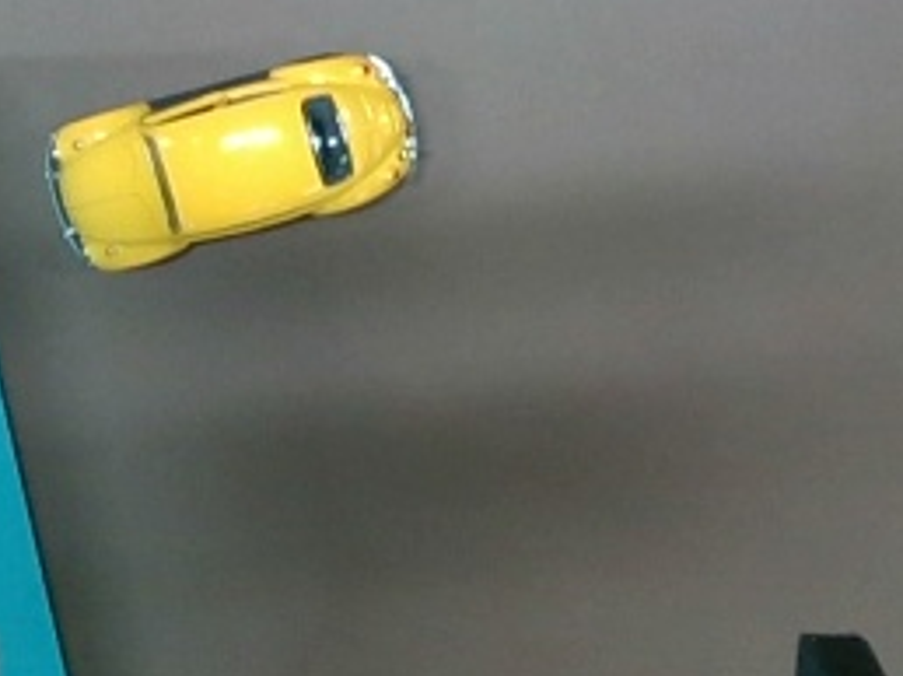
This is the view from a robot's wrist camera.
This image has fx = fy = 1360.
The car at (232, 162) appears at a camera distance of 0.392 m.
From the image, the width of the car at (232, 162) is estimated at 0.044 m.
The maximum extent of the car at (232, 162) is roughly 0.111 m.
